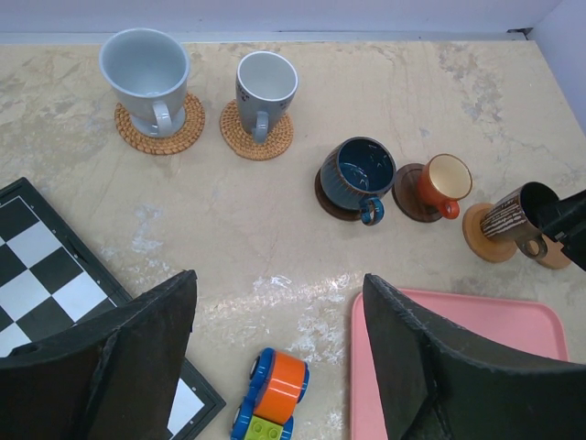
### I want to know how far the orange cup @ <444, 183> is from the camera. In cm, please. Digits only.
45.1

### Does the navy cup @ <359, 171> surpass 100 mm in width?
No.

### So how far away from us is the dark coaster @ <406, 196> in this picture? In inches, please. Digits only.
19.5

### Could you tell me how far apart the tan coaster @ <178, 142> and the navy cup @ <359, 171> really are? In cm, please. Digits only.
23.7

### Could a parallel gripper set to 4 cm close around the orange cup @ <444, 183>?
No.

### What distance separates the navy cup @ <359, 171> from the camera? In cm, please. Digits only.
48.2

